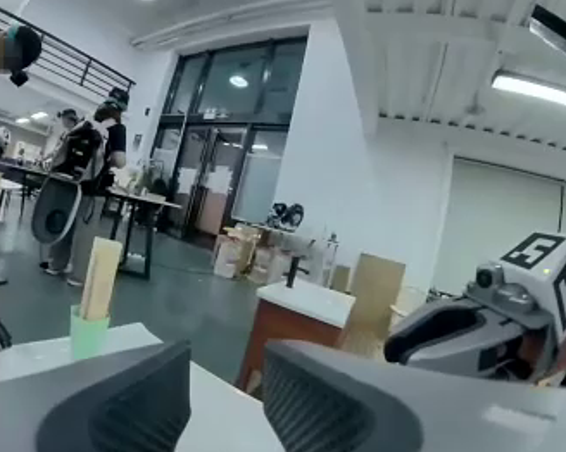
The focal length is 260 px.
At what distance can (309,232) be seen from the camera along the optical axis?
3857 mm

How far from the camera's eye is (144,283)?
2.123 metres

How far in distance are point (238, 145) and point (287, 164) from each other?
4.447 ft

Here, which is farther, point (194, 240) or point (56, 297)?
point (194, 240)

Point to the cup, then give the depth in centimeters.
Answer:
(87, 333), 33.0 centimeters

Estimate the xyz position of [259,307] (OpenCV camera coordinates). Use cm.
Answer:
(-10.3, 38.6, 119.2)

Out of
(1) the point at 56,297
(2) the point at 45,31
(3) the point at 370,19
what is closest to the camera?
(1) the point at 56,297

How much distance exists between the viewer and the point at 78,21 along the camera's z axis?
3.807 metres

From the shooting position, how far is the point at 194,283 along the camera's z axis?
8.517 ft

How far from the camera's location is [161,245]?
12.566ft

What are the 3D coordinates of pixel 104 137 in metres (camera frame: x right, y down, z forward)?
(-1.165, -0.597, 1.413)

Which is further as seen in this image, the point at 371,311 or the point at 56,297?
the point at 371,311

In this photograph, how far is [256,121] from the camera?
4656mm

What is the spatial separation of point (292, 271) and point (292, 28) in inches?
194.92

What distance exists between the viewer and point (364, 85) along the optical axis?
8.295ft

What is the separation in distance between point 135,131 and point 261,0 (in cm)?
415.0

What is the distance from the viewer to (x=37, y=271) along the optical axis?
1.416 m

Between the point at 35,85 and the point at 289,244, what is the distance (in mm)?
6012
